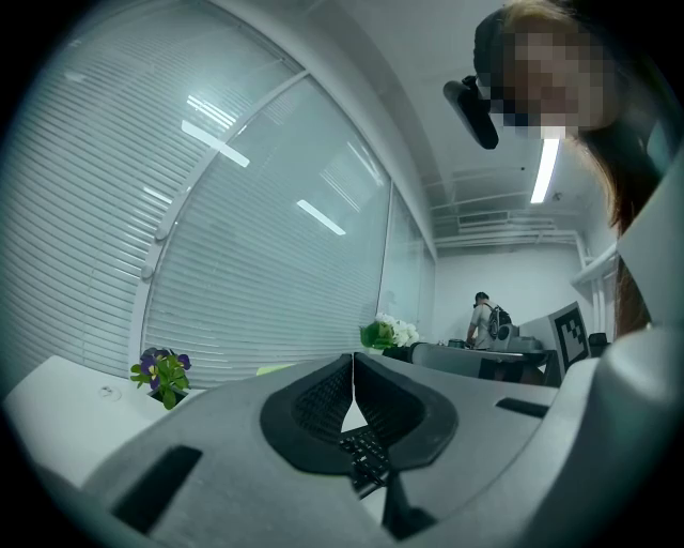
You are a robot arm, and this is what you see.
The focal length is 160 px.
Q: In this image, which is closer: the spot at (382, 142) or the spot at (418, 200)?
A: the spot at (382, 142)
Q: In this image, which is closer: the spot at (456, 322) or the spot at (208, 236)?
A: the spot at (208, 236)
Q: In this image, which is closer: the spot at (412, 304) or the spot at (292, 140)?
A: the spot at (292, 140)
